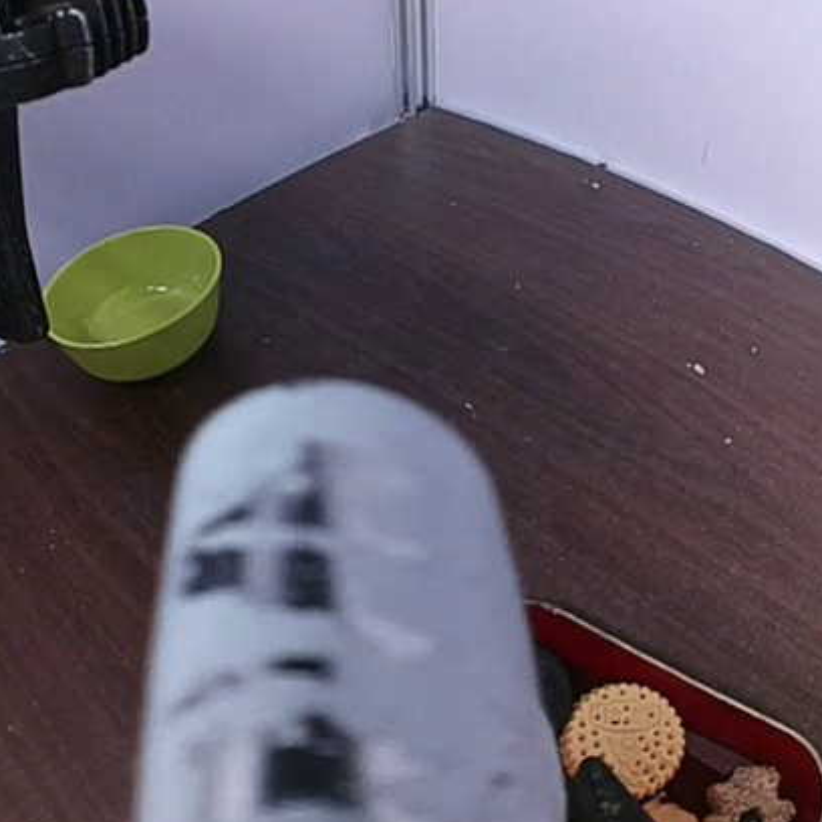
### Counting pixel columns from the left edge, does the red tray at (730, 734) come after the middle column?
yes

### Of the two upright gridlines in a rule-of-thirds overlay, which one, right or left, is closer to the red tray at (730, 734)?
right

